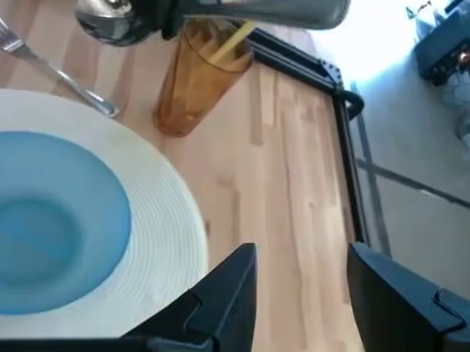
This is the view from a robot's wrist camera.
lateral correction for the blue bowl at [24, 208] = left
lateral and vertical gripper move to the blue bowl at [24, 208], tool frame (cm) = 27 left, then 9 down
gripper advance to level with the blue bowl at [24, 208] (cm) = 26
